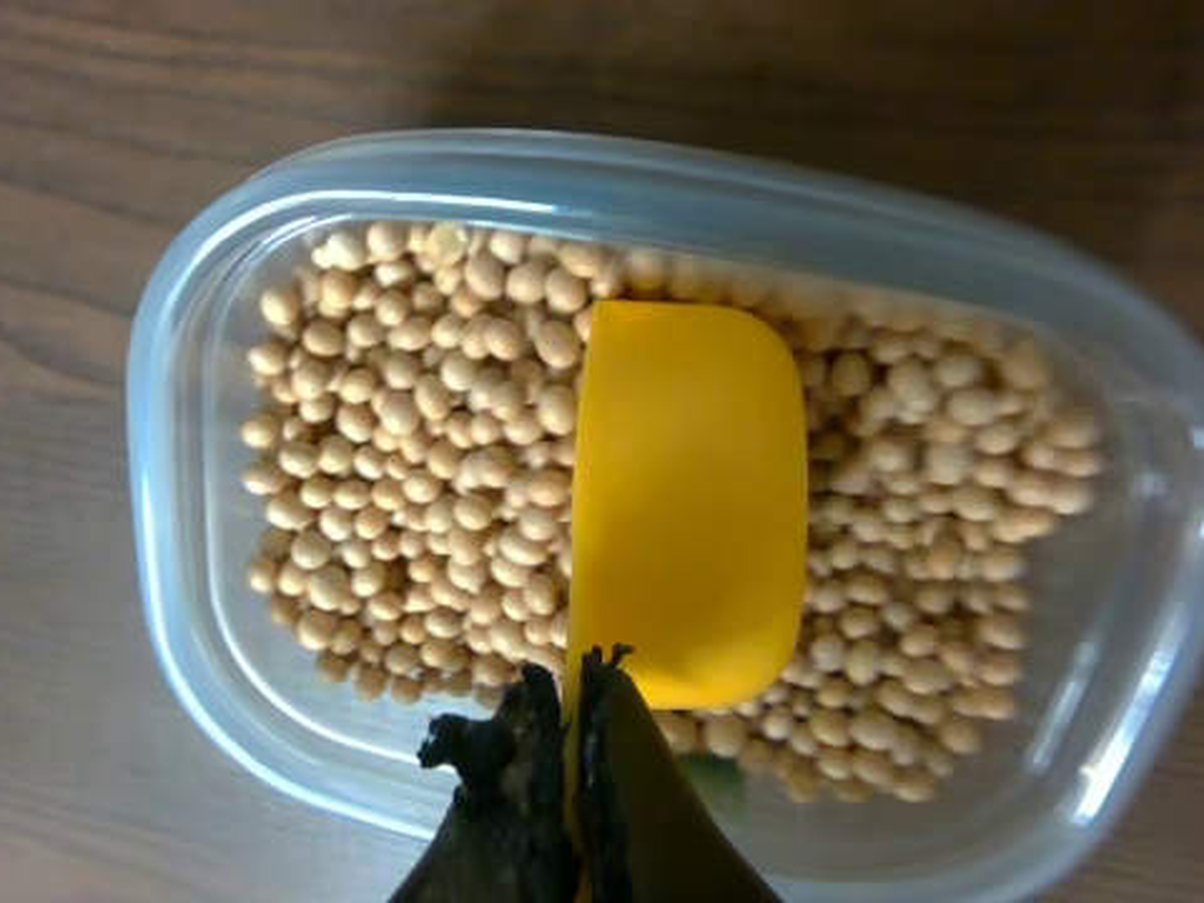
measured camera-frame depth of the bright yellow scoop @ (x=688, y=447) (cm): 11.6
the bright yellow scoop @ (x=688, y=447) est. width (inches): 1.3
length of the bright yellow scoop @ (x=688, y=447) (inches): 2.3
